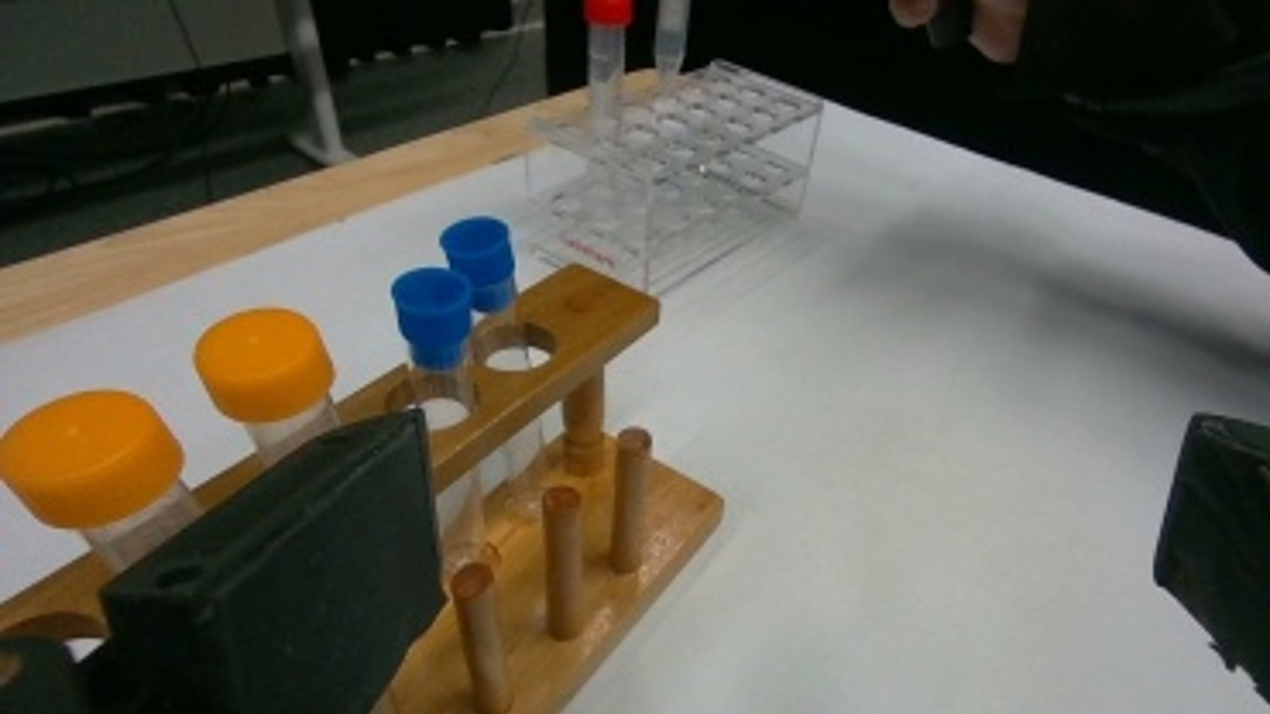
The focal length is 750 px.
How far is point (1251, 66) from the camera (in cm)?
29.9
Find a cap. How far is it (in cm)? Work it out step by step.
Pixel: (87, 451)
Edges: (59, 398), (119, 518)
Size in the image = √((119 − 59)² + (518 − 398)²) = 134 px
Real size ≈ 2.1 cm
Distance = focal length × real size / size in the image = 750 × 2.1 / 134 = 11.8 cm
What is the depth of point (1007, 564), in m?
0.280
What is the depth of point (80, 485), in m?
0.109
